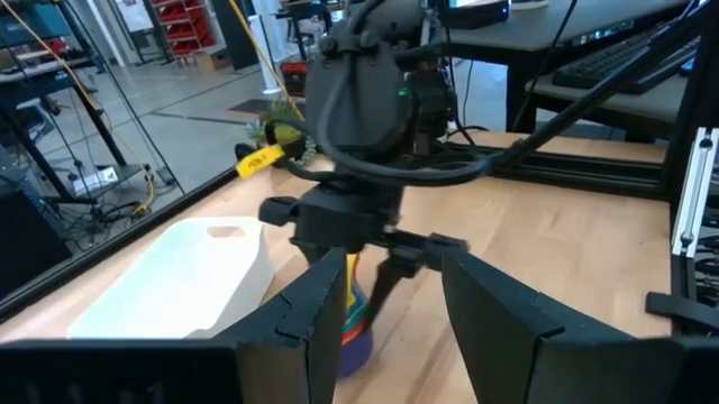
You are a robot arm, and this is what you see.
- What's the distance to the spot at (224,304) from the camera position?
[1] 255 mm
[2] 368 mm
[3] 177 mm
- 2
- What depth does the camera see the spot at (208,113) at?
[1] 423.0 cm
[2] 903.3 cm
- 1
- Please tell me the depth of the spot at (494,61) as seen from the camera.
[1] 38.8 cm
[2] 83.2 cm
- 2
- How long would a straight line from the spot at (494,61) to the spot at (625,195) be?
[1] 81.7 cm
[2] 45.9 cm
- 2
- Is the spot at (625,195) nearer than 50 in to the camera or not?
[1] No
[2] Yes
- 2
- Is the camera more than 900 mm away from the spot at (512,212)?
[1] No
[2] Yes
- 1
